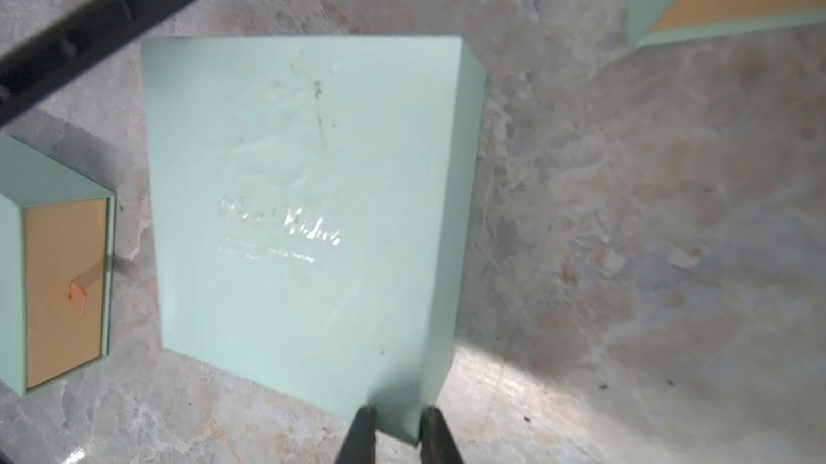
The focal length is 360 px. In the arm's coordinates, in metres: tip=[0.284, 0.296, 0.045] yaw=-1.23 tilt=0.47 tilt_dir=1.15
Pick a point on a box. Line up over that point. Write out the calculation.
Box: at (15, 219)
Where the gripper would land: (406, 428)
Offset right in the picture ≈ -0.165 m
Offset up in the picture ≈ 0.045 m
Picture right, in the arm's axes = (cos(yaw), sin(yaw)) = (cos(-1.23), sin(-1.23)) = (0.334, -0.942)
Picture up, in the arm's axes = (-sin(yaw), cos(yaw)) = (0.942, 0.334)
Move = offset right × picture right + offset up × picture up = -0.165 × (0.334, -0.942) + 0.045 × (0.942, 0.334) = (-0.013, 0.170) m
Goal = tip + move = (0.284, 0.296) + (-0.013, 0.170) = (0.271, 0.466) m
Length of the move = √((-0.013)² + 0.170²) = 0.170 m
Lined up to begin with (within 0.02 m)? 0.170 ≥ 0.02, so no
